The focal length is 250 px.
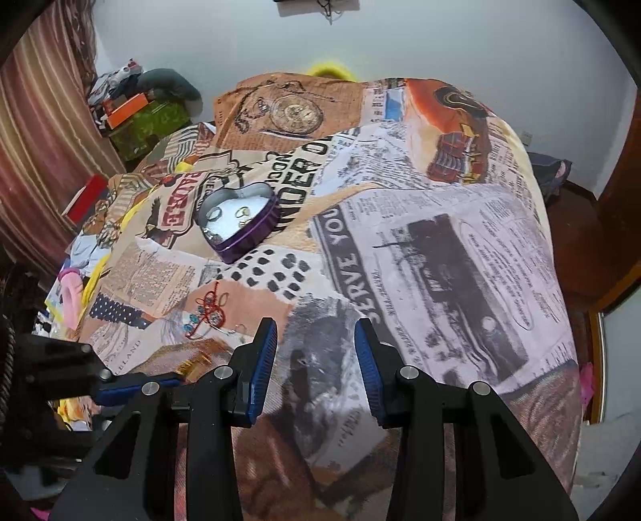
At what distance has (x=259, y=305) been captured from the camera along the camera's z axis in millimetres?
184

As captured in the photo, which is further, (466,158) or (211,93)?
(211,93)

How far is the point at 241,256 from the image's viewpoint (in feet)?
0.878

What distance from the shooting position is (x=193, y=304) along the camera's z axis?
198 millimetres

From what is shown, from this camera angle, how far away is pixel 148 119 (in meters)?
1.070

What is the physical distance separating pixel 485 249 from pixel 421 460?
0.230 meters

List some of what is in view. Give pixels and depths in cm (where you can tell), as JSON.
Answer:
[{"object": "bedspread", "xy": [440, 240], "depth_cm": 21.5}, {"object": "striped curtain", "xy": [48, 120]}]

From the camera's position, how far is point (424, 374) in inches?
2.92

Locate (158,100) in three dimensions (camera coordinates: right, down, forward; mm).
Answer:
(-979, -1041, 1074)

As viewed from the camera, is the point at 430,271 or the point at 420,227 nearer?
the point at 430,271

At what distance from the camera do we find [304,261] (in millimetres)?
206

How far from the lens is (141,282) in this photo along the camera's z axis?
26.2 centimetres

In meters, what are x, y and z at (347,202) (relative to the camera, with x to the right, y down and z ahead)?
(0.034, -0.061, 0.235)

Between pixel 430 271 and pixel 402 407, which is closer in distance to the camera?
pixel 402 407

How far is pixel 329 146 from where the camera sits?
35.8cm

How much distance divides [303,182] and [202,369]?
0.254 metres

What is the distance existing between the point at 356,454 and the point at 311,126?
59.3 centimetres

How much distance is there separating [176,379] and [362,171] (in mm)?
279
